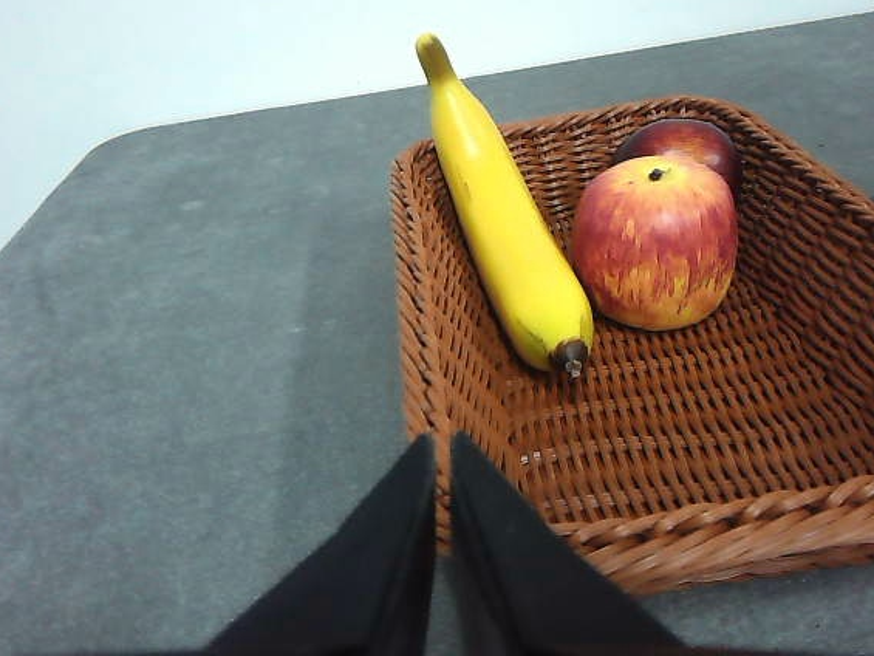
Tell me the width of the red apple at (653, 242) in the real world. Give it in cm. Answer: 6.8cm.
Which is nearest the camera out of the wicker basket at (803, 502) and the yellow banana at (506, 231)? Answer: The wicker basket.
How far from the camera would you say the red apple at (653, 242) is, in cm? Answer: 28.1cm.
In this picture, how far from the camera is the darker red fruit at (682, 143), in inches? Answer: 13.0in.
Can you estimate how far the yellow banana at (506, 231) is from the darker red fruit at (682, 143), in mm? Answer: 94mm.
